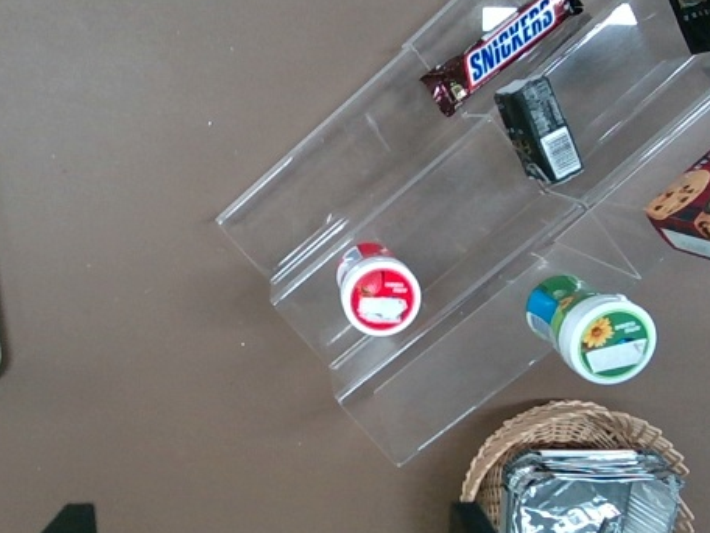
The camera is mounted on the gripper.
> What's the as-the-crow-flies distance from the spot at pixel (374, 218) to the spot at pixel (80, 476) in centimeters?
approx. 39.8 centimeters
> How much farther from the viewer is the spot at pixel (24, 245) than the spot at pixel (379, 268) in centimeters?
approx. 17.2 centimeters
> The spot at pixel (207, 440) vs the spot at pixel (5, 70): is the first one farther from the camera? Write 1 for yes and 0 for no.
1
> How far are the spot at pixel (24, 245) and the spot at pixel (379, 268) from each other in centimeters?
approx. 36.4 centimeters
> Estimate how far the spot at pixel (207, 440) lies from the spot at pixel (98, 237) in the physical scene. Give it in centimeters.
approx. 22.8 centimeters
> what is distance of the spot at pixel (80, 476) to the camera
Give it in centimeters.
approx. 61.3 centimeters
> Depth reading at the spot at pixel (98, 237) in centimeters?
approx. 56.2 centimeters
> i need the depth for the spot at pixel (374, 218)
Give it in centimeters.
approx. 58.0 centimeters
